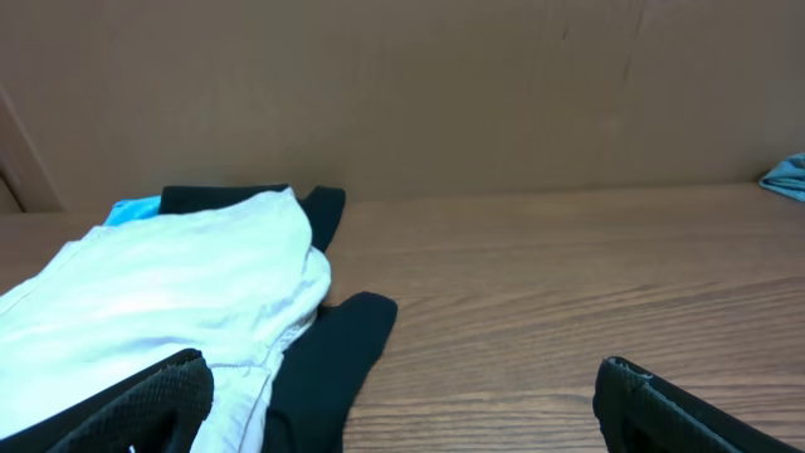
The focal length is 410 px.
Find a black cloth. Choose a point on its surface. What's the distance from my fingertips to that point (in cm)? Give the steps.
Where the fingertips would meet: at (399, 371), depth ~ 9.5 cm
Black cloth: at (333, 354), depth ~ 30.5 cm
Forward = object depth - fingertip depth = 30.5 - 9.5 = 21.0 cm
Right of the fingertips ~ -5.1 cm
Down from the fingertips ~ 6.1 cm
Total distance = sqrt(forward**2 + right**2 + down**2) = sqrt(21.0**2 + (-5.1)**2 + 6.1**2) = 22.5 cm
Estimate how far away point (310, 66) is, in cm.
51.1
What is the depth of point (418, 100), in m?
0.545
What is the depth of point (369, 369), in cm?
31.8
